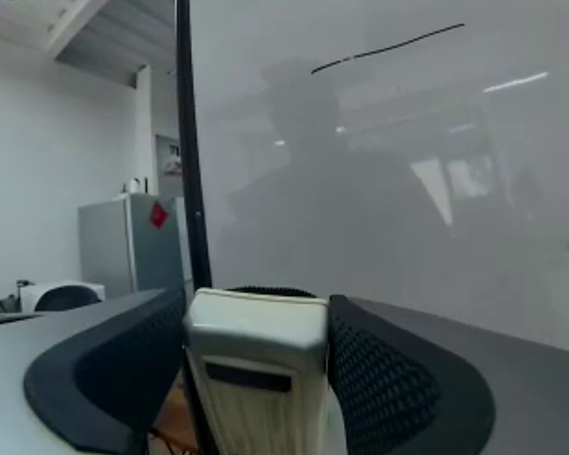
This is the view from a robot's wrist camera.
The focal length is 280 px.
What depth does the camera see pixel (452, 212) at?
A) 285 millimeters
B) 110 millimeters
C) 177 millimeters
C
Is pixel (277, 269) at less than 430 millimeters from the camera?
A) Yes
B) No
A
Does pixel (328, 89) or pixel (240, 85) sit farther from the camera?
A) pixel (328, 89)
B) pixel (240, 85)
B
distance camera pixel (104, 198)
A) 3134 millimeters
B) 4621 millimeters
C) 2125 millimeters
C
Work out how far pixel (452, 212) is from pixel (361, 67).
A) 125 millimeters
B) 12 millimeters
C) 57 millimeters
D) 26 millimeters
A
